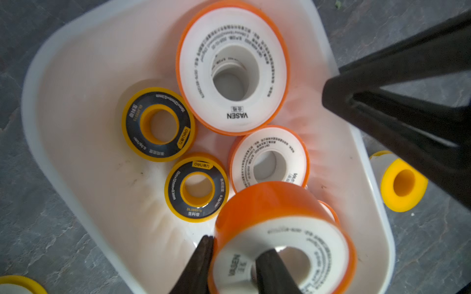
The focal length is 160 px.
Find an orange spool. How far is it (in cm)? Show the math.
Pixel: (273, 215)
Edge pixels: (214, 237), (349, 237)
Size in pixels = 349 - 214 = 135 px
True size ~ 6.4 cm
Distance from the camera = focal length * true size / size in pixels = 160 * 6.4 / 135 = 7.6 cm
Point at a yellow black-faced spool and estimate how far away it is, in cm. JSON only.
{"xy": [152, 100], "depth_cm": 12.2}
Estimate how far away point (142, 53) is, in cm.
10.1
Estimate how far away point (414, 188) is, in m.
0.172
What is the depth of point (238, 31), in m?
0.098
